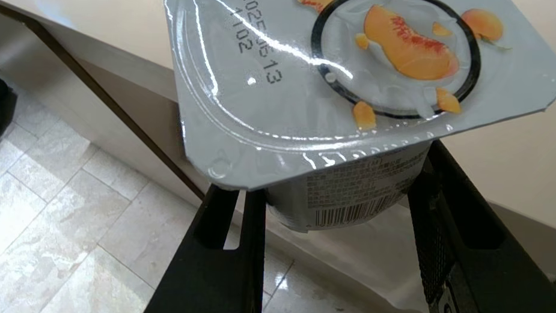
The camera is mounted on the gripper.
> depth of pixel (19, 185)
approx. 1.726 m
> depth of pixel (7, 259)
approx. 1.552 m
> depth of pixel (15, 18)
approx. 0.606 m
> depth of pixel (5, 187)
approx. 1.748 m
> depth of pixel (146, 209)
approx. 1.468 m
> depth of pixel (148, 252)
approx. 1.377 m
